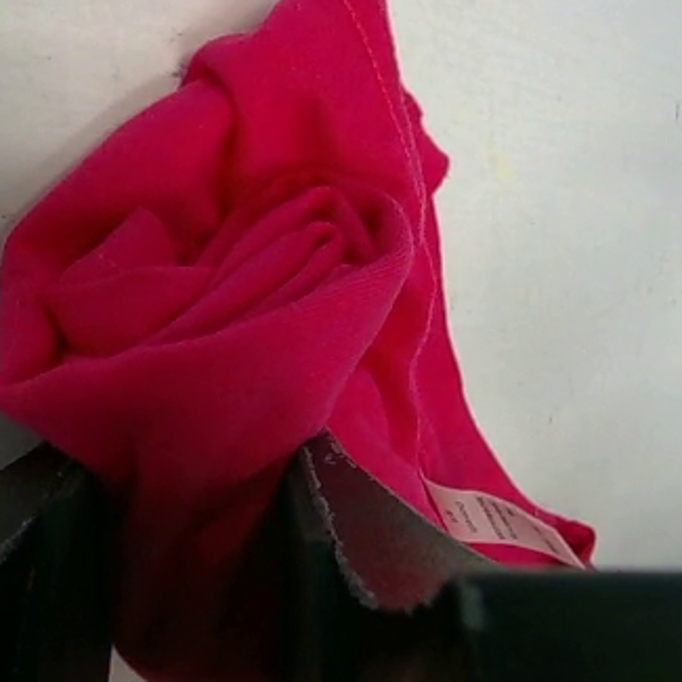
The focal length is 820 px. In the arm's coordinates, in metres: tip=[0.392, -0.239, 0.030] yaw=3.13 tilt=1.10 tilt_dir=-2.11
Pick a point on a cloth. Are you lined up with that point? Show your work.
Cloth: pixel (221, 294)
Going straight down, the gripper lands at: (147, 399)
Gap right in the picture ≈ -0.007 m, ignoring height (the point only appears right of the landing spot because of the viewpoint)
Gap up in the picture ≈ 0.021 m
Picture right, in the arm's axes = (cos(yaw), sin(yaw)) = (cos(3.13), sin(3.13)) = (-1.000, 0.012)
Picture up, in the arm's axes = (-sin(yaw), cos(yaw)) = (-0.012, -1.000)
Move = gap right × picture right + gap up × picture up = -0.007 × (-1.000, 0.012) + 0.021 × (-0.012, -1.000) = (0.007, -0.021) m
Goal = tip + move = (0.392, -0.239) + (0.007, -0.021) = (0.399, -0.260) m
Distance to move = √(0.007² + (-0.021)²) = 0.022 m
Lined up (within 0.02 m)? 0.022 ≥ 0.02, so no
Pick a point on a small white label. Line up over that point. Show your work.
Small white label: pixel (477, 519)
Going straight down, the gripper lands at: (147, 399)
Gap right in the picture ≈ 0.094 m
Gap up in the picture ≈ -0.036 m
Picture right, in the arm's axes = (cos(yaw), sin(yaw)) = (cos(3.13), sin(3.13)) = (-1.000, 0.012)
Picture up, in the arm's axes = (-sin(yaw), cos(yaw)) = (-0.012, -1.000)
Move = gap right × picture right + gap up × picture up = 0.094 × (-1.000, 0.012) + (-0.036) × (-0.012, -1.000) = (-0.094, 0.037) m
Goal = tip + move = (0.392, -0.239) + (-0.094, 0.037) = (0.298, -0.202) m
Distance to move = √((-0.094)² + 0.037²) = 0.101 m
Lined up to begin with (within 0.02 m)? 0.101 ≥ 0.02, so no
